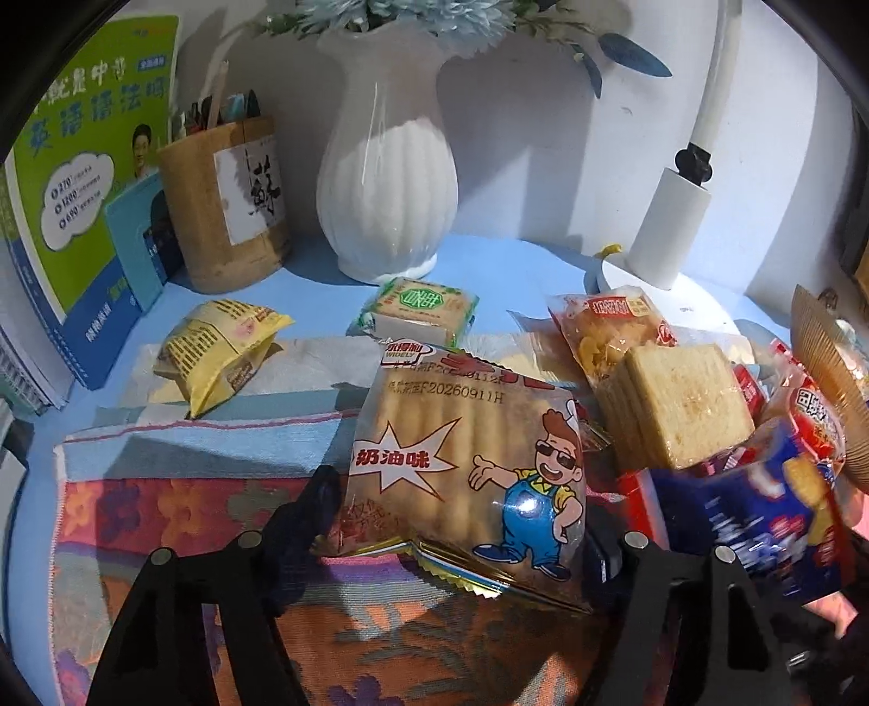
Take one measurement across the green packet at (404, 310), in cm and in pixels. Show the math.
True span ~ 5.9 cm
Edges: (367, 303), (471, 323)
Span in pixels = sqrt((471 - 367)**2 + (323 - 303)**2) = 106 px
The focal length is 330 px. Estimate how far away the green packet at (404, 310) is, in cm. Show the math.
Depth = focal length * true span / span in pixels = 330 * 5.9 / 106 = 18.4 cm
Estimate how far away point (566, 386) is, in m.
0.169
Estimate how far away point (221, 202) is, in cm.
16.3
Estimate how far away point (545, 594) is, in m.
0.072
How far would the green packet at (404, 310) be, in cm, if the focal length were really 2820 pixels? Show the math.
Depth = focal length * true span / span in pixels = 2820 * 5.9 / 106 = 157.0 cm
